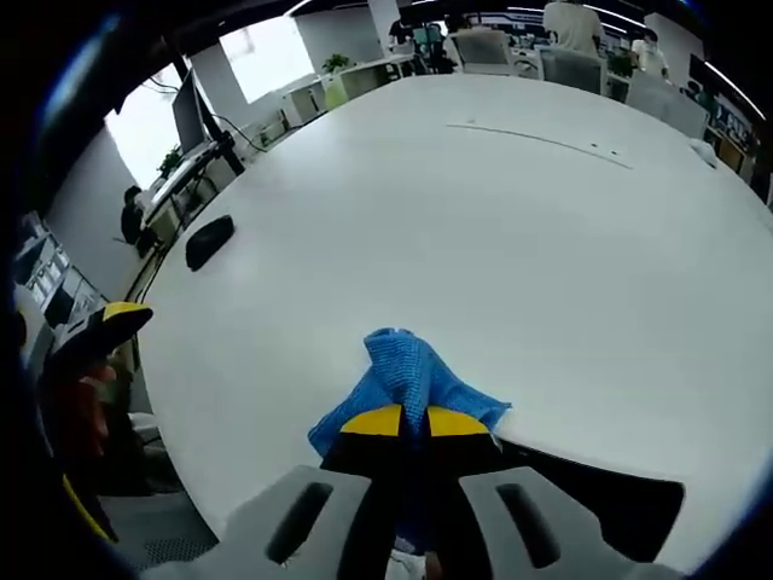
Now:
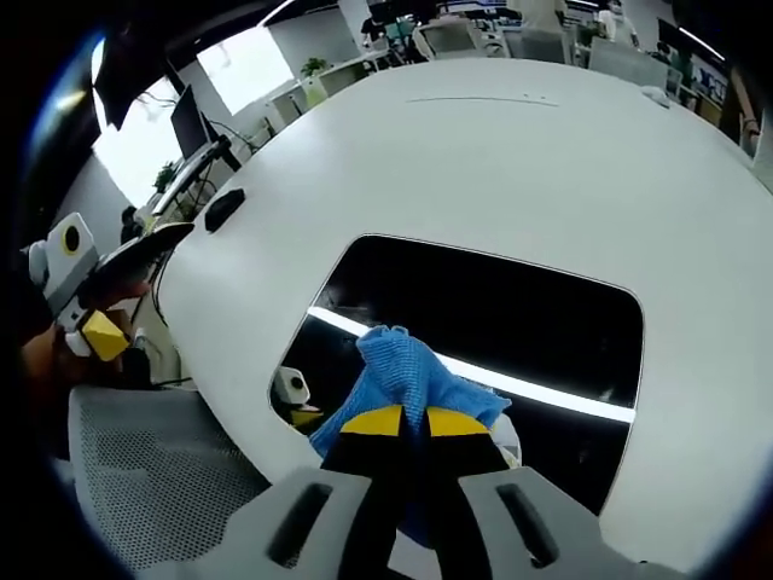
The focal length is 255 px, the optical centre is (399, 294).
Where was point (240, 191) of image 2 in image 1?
[229, 220]
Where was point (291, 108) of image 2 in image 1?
[309, 103]
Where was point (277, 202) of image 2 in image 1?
[270, 258]
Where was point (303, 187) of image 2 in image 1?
[306, 245]
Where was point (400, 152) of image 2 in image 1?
[448, 220]
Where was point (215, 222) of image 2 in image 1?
[198, 259]
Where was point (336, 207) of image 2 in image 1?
[353, 308]
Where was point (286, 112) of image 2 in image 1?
[303, 108]
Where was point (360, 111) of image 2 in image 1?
[386, 129]
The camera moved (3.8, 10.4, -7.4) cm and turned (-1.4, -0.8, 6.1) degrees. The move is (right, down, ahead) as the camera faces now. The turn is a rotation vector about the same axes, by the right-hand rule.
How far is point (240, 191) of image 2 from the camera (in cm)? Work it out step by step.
Same point in image 1: (229, 220)
Lens distortion: too large to triangulate
Depth ≈ 38.1 cm
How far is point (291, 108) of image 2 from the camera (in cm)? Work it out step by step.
Same point in image 1: (309, 103)
Lens distortion: too large to triangulate
Depth ≈ 312.3 cm
